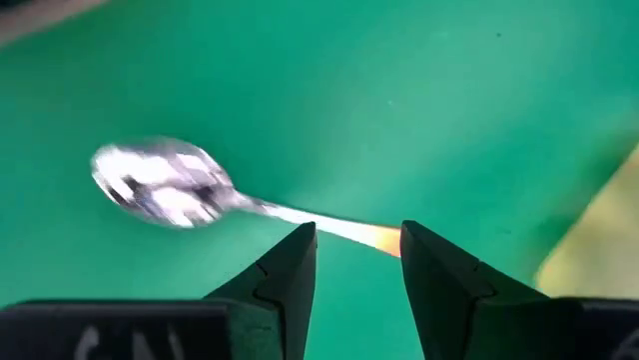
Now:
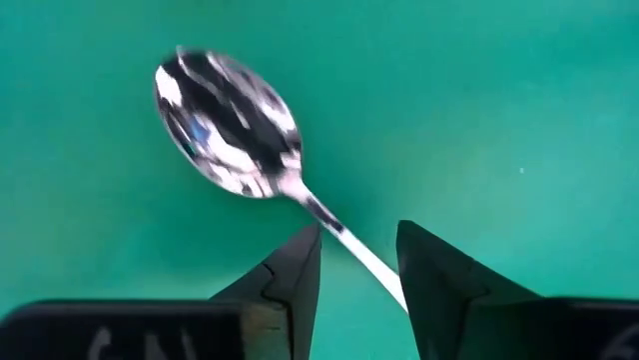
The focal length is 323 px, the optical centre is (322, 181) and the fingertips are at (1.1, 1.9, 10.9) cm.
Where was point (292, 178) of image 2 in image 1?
[231, 194]
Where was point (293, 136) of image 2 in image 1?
[215, 168]
